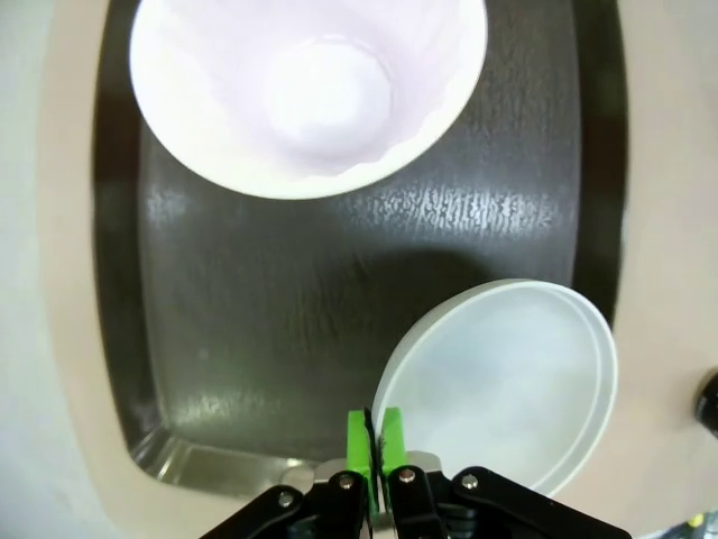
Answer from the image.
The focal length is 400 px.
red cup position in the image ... Not in this picture
